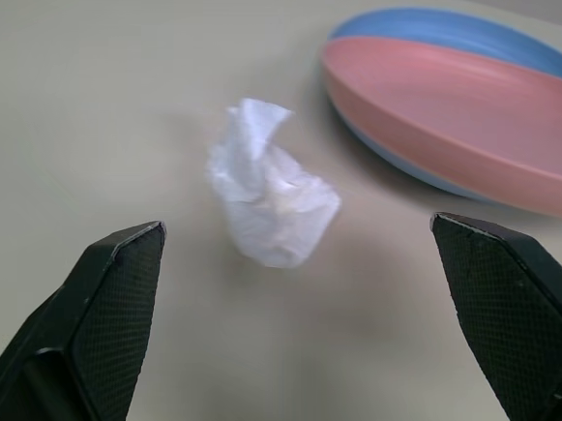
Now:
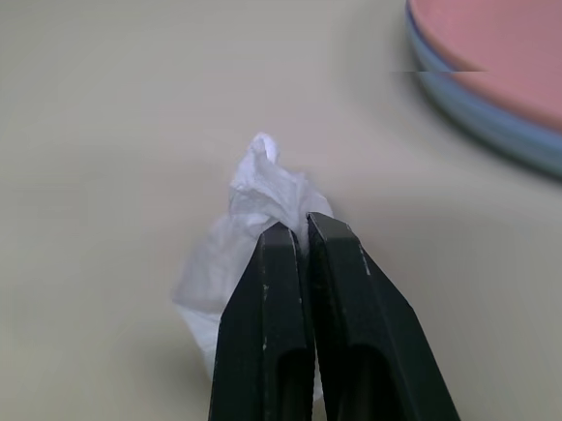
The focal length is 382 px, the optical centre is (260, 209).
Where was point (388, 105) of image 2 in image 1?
[300, 106]
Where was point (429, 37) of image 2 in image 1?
[332, 67]
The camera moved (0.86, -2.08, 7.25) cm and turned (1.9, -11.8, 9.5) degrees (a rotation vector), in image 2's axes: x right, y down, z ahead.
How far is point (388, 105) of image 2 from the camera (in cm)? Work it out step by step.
Match in image 1: (300, 106)
Lens distortion: small
With the camera's turn undone = (300, 106) rotated by (-1.9, 11.8, -9.5) degrees = (364, 104)
Shift in x = 364 - 388 = -24 px
Pixels from centre = 364 - 260 = 104 px
Depth = (focal length * move right - pixels from centre * move ahead) / shift = (382 * 0.86 - 104 * 7.25) / (-24) = (328.52 - 754) / (-24) = -425.48 / (-24) = 17.7 cm
